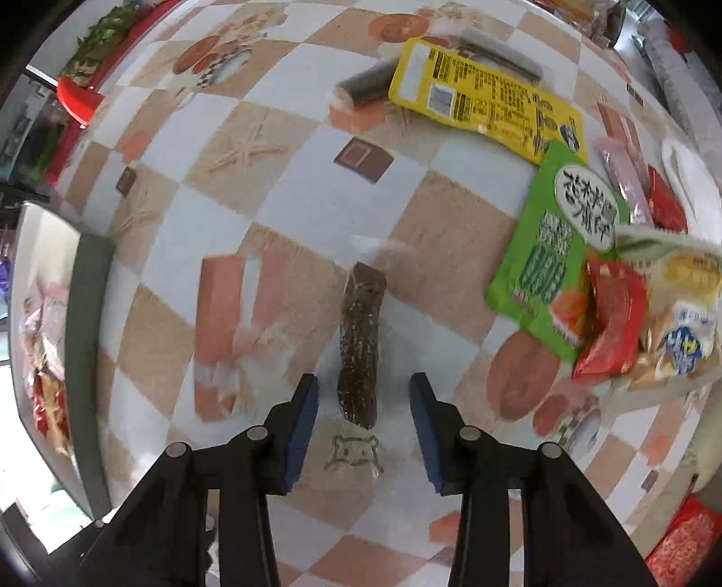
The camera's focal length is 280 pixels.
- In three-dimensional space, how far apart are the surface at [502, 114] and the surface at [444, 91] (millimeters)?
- Between the surface at [502, 114] and the surface at [444, 91], the distance is 32 millimetres.
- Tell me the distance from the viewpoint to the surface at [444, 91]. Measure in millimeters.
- The distance between the lens and the surface at [444, 91] is 106 millimetres.
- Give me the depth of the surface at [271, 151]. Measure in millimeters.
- The camera sees the surface at [271, 151] at a depth of 116 millimetres.
